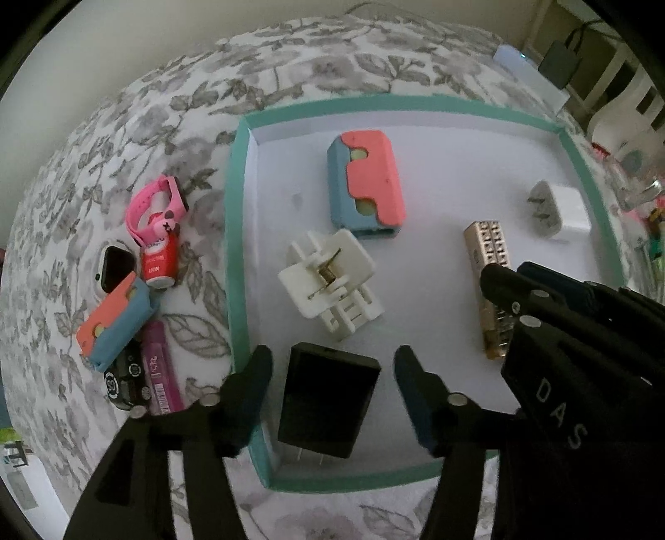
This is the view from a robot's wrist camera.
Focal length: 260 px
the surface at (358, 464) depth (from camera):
12.6 cm
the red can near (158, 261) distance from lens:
14.3 cm
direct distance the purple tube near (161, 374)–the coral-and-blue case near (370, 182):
18.0 cm
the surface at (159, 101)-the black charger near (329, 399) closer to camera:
The black charger near (329, 399)
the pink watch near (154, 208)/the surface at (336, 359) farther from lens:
The pink watch near (154, 208)
